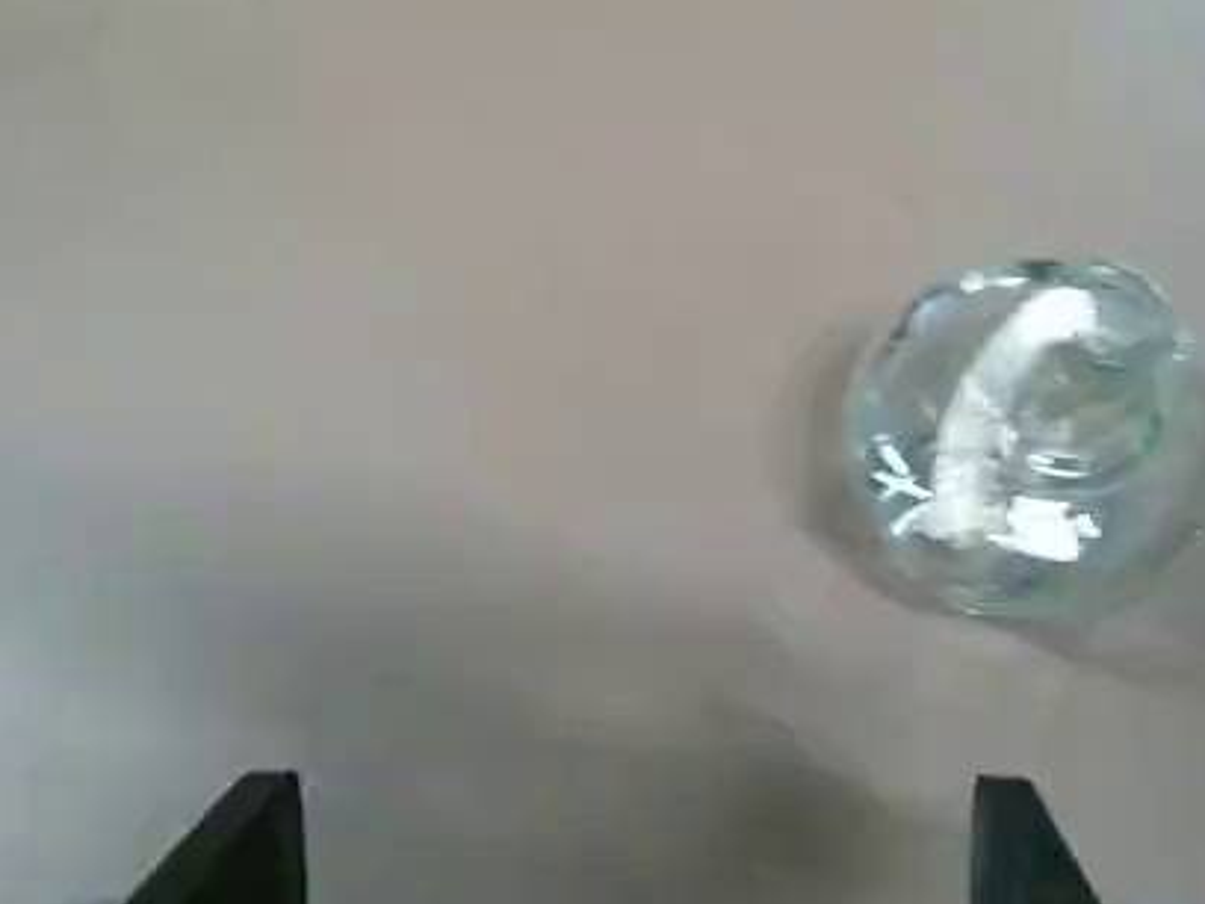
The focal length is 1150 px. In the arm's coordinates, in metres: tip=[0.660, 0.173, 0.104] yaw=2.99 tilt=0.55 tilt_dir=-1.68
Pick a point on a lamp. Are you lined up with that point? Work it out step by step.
Lamp: at (1029, 438)
Going straight down, the gripper lands at: (688, 847)
Offset right in the picture ≈ 0.067 m
Offset up in the picture ≈ 0.067 m
Picture right, in the arm's axes = (cos(yaw), sin(yaw)) = (cos(2.99), sin(2.99)) = (-0.989, 0.151)
Picture up, in the arm's axes = (-sin(yaw), cos(yaw)) = (-0.151, -0.989)
Move = offset right × picture right + offset up × picture up = 0.067 × (-0.989, 0.151) + 0.067 × (-0.151, -0.989) = (-0.076, -0.056) m
Goal = tip + move = (0.660, 0.173) + (-0.076, -0.056) = (0.584, 0.117) m
Distance to move = √((-0.076)² + (-0.056)²) = 0.094 m
Lined up (within 0.02 m)? 0.094 ≥ 0.02, so no
